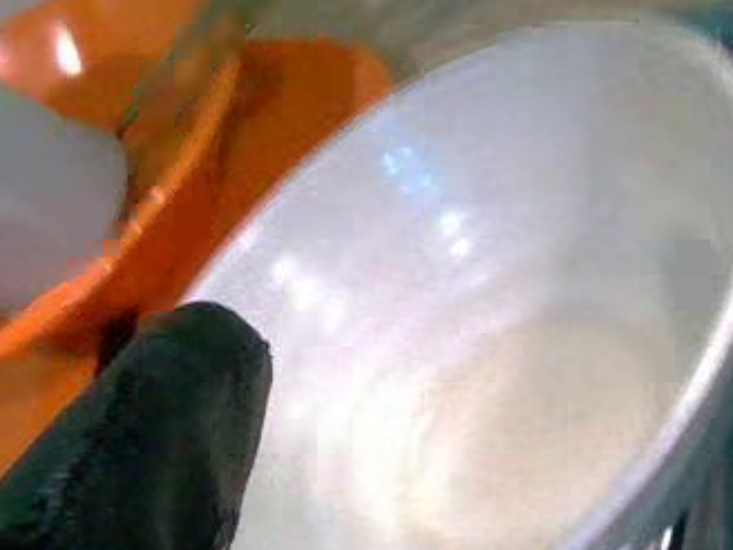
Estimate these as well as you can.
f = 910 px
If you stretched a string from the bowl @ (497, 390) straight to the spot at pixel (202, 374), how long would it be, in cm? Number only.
13.1
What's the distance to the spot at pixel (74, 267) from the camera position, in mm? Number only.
303
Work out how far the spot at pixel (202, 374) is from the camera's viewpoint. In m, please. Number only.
0.090
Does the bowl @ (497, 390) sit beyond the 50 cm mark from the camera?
No
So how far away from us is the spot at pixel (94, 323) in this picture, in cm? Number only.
29.8
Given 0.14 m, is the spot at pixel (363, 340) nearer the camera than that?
No
